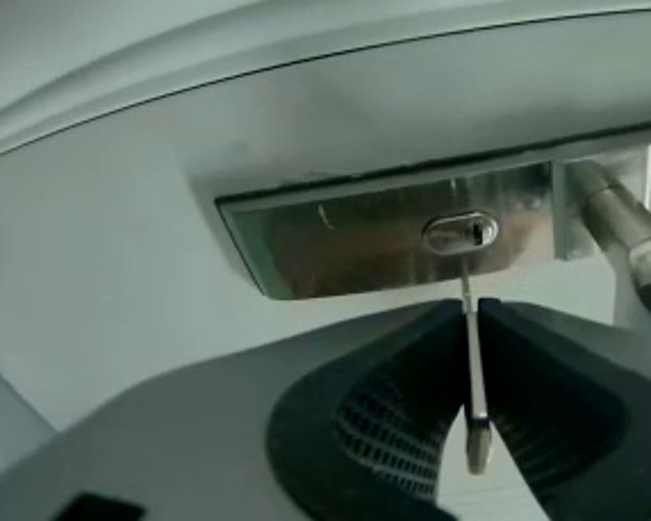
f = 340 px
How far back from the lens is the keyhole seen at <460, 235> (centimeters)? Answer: It's 15.6 centimeters away.
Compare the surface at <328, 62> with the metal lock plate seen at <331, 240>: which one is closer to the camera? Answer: It's the surface at <328, 62>.
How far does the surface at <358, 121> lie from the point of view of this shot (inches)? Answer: 5.8 inches.
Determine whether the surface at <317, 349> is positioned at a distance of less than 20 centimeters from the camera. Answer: Yes.
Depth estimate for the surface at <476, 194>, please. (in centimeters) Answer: It's roughly 14.1 centimeters from the lens.
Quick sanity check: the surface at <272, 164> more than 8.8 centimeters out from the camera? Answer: Yes.
